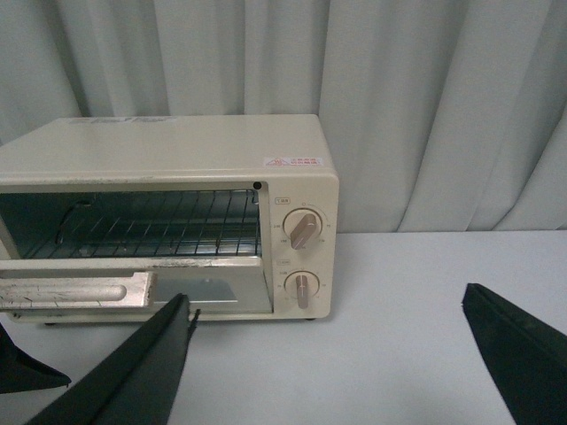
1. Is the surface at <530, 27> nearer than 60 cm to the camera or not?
Yes.
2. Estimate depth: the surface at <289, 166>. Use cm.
About 32.2 cm from the camera.
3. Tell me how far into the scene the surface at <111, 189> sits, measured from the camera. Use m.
Its depth is about 0.314 m.
